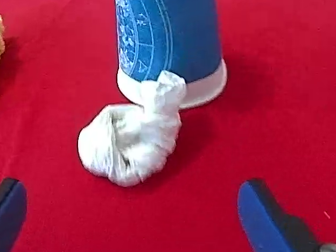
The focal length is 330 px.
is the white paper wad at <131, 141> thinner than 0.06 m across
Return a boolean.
true
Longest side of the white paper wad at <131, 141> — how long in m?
0.065 m
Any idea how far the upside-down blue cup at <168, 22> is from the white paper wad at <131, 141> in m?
0.063 m
